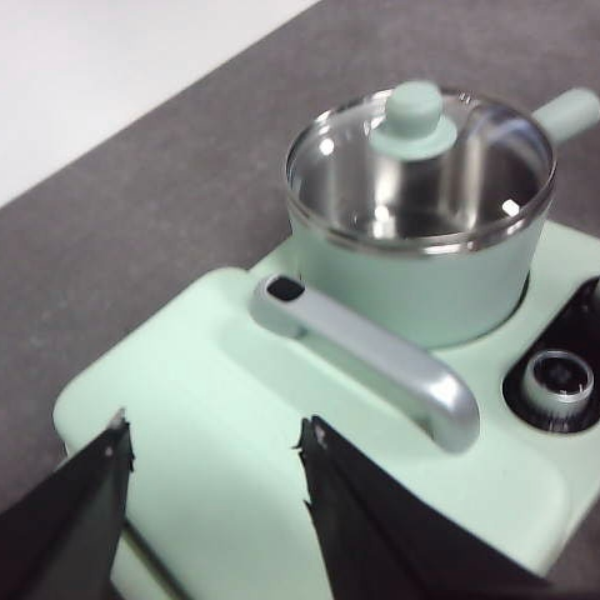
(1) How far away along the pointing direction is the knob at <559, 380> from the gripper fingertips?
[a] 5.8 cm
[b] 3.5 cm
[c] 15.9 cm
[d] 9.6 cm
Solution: [c]
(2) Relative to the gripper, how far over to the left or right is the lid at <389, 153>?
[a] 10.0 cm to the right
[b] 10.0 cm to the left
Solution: [a]
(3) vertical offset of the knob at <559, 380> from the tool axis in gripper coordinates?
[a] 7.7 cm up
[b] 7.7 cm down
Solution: [b]
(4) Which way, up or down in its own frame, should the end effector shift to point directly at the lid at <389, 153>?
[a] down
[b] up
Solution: [b]
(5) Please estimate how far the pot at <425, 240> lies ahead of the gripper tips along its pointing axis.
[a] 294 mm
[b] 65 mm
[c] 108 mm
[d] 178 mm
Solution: [d]
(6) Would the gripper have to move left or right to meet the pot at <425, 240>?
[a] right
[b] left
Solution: [a]
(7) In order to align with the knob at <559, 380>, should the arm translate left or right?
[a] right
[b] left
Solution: [a]
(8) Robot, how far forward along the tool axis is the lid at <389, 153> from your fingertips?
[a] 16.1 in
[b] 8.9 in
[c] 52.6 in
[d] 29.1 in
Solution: [b]
